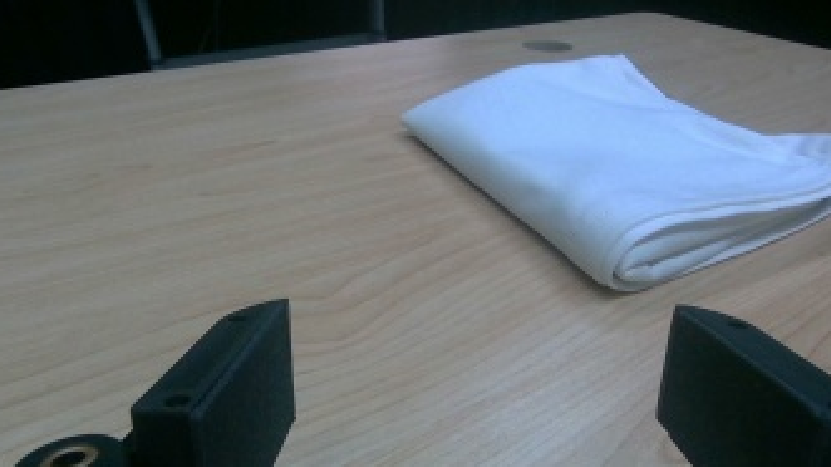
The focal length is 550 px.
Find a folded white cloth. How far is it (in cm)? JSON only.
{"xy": [643, 161], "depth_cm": 25.2}
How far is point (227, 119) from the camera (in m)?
0.362
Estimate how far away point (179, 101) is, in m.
0.391
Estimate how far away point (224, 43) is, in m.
1.732
